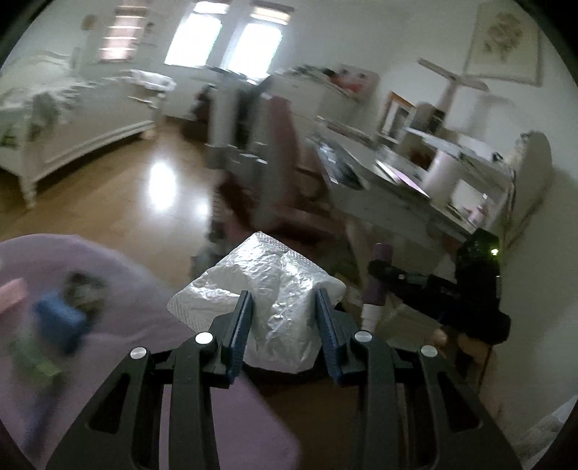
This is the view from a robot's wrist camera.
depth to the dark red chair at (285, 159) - 48.2 centimeters
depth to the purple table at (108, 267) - 21.3 centimeters
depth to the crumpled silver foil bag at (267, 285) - 12.2 centimeters
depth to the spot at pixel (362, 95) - 196.4 centimeters
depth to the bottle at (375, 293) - 22.4 centimeters
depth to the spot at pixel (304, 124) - 198.0 centimeters
